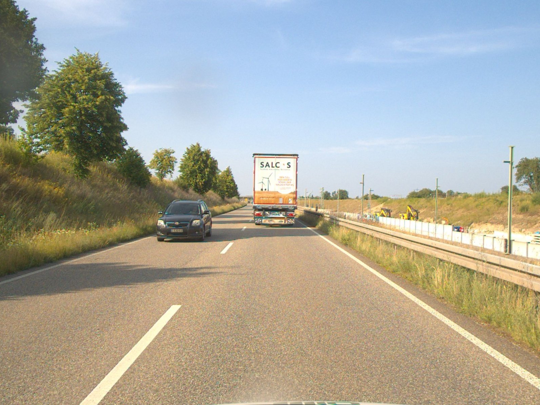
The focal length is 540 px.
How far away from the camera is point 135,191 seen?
44.2 metres

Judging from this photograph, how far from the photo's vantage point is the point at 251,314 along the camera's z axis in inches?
296

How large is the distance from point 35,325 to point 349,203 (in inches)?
824

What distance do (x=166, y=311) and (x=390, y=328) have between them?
3123 mm

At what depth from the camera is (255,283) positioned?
10.4 metres

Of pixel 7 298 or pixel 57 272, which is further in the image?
pixel 57 272

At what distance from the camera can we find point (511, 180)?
39.2m

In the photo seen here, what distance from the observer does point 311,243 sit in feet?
64.9

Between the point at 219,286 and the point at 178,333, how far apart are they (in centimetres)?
347

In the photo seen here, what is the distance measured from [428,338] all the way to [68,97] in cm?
3014

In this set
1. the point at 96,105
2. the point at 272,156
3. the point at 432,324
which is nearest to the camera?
the point at 432,324

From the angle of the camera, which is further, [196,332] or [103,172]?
[103,172]

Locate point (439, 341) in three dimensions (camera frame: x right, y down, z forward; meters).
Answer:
(1.89, 1.48, 6.03)

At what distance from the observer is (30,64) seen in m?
19.9

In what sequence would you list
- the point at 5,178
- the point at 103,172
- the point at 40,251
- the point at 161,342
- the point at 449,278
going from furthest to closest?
the point at 103,172 → the point at 5,178 → the point at 40,251 → the point at 449,278 → the point at 161,342

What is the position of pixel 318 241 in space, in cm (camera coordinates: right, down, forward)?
(187, 143, 2073)

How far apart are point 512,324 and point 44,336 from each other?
5.52 metres

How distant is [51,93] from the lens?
33141 millimetres

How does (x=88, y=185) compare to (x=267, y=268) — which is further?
(x=88, y=185)

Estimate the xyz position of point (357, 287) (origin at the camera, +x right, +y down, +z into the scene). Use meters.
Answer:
(1.59, 1.46, 9.82)

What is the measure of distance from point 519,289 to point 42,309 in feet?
22.3

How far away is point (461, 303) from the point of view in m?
7.89

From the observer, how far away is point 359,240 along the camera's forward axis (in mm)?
17760
